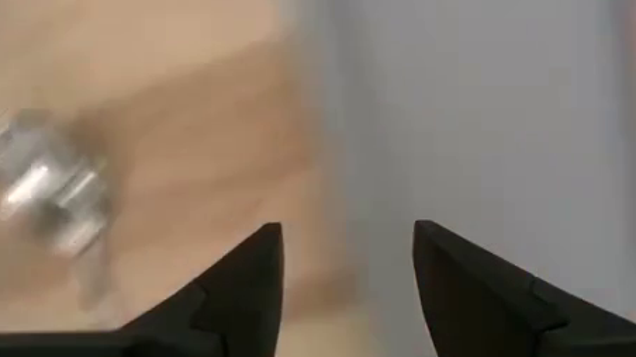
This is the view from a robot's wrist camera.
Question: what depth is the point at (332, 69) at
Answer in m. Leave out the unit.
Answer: 0.164

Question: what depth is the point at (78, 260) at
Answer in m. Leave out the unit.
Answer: 0.181

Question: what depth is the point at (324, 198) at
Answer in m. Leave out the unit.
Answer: 0.170

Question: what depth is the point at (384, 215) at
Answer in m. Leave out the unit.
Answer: 0.170

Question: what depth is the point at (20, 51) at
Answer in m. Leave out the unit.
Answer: 0.171

